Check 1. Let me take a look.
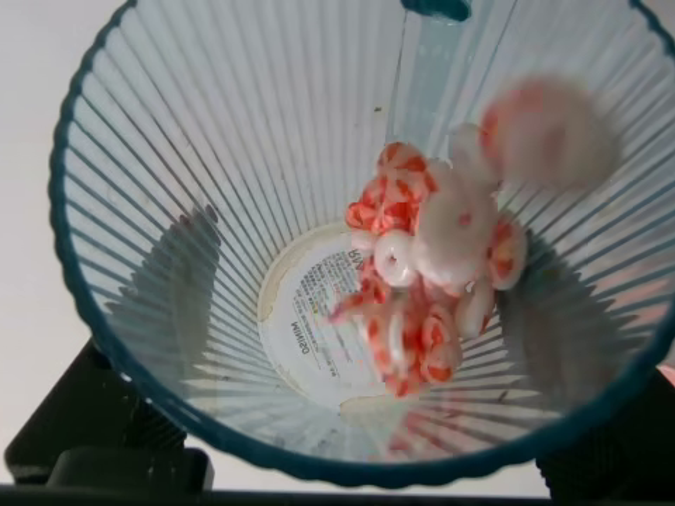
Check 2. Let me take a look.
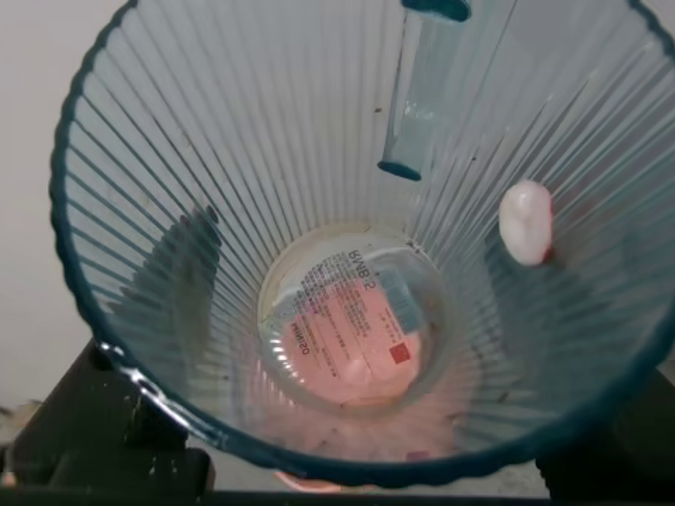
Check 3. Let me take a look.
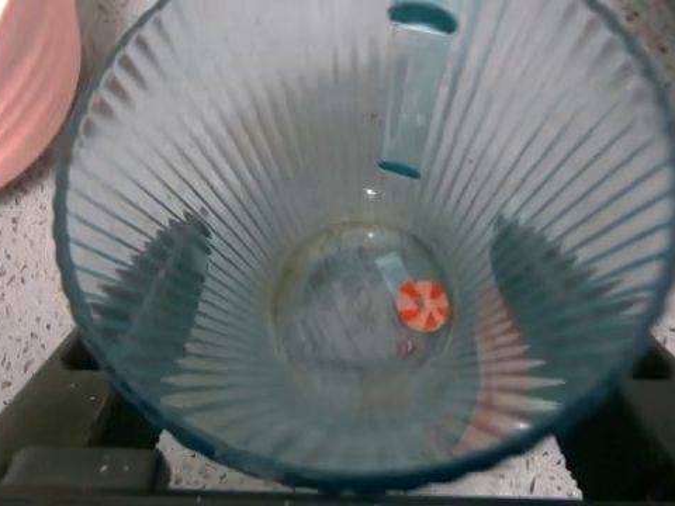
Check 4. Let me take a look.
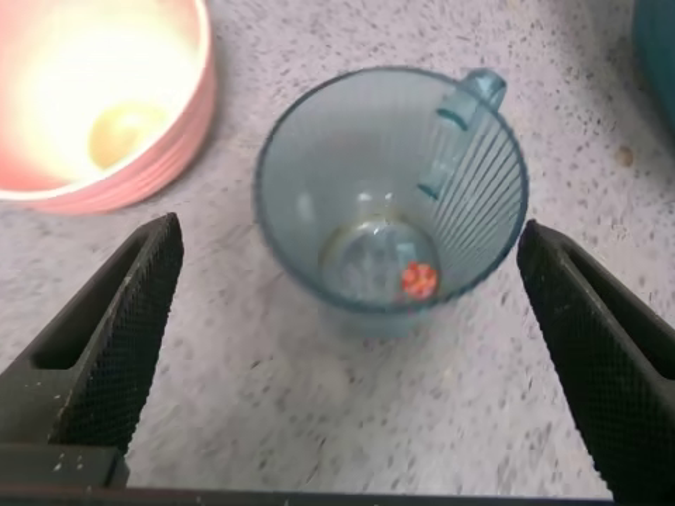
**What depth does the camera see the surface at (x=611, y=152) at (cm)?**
25.6

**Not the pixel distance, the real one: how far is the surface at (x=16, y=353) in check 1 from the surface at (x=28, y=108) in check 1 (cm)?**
19.2

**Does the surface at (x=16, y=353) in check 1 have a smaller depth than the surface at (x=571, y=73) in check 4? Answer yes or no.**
no

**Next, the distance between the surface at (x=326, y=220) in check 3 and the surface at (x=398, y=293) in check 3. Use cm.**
3.5

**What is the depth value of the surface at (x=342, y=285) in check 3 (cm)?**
15.7

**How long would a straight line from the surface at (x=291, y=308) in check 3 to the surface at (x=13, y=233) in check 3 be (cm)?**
12.7

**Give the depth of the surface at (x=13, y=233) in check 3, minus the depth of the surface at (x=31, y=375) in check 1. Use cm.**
-16.8

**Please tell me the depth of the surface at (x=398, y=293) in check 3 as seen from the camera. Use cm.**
15.3

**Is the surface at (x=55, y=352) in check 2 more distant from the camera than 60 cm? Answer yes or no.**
no

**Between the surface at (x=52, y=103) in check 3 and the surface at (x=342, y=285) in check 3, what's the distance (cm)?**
12.2

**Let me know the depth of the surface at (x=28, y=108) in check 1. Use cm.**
28.9

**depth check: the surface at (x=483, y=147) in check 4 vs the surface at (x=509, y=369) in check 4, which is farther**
surface at (x=509, y=369) in check 4

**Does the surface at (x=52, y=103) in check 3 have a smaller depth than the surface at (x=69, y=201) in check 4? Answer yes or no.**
yes

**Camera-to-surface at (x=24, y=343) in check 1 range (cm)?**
34.2

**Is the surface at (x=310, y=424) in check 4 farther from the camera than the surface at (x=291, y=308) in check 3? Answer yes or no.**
yes

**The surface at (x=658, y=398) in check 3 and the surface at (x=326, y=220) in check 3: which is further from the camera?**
surface at (x=326, y=220) in check 3

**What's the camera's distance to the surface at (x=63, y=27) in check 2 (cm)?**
31.8

